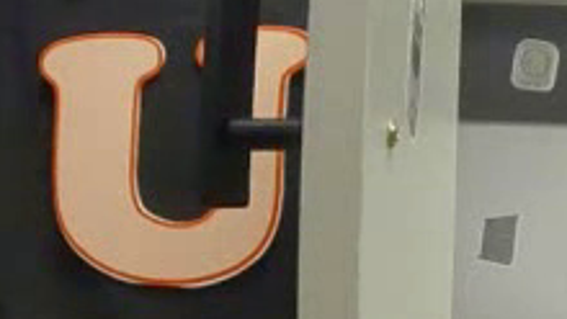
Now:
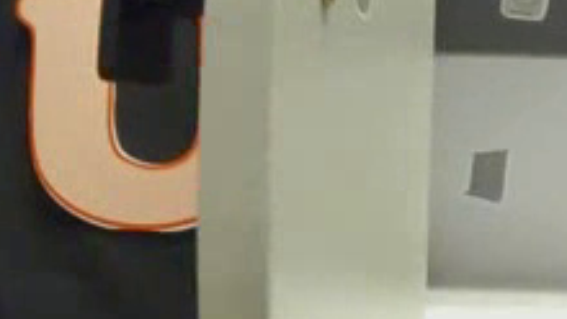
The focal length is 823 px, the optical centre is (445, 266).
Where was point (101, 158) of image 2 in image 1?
[124, 214]
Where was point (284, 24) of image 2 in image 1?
[373, 178]
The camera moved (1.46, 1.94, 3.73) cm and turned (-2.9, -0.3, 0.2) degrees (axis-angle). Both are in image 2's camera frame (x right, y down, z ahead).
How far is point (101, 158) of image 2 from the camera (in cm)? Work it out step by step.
In image 1: (124, 214)
Lens distortion: too large to triangulate
Depth by eye ≈ 73.3 cm
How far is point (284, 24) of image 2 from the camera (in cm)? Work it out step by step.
In image 1: (373, 178)
Lens distortion: too large to triangulate
Depth by eye ≈ 14.6 cm
